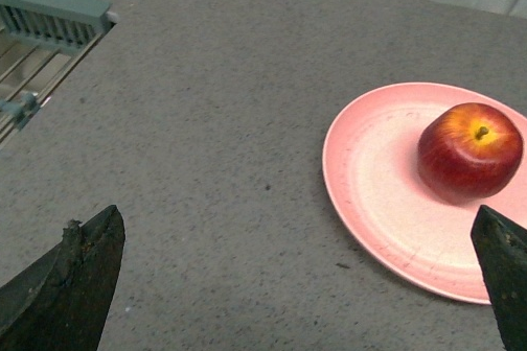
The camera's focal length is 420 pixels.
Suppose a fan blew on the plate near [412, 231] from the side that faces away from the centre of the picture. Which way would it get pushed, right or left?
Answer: Left
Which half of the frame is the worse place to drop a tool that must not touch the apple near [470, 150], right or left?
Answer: Right
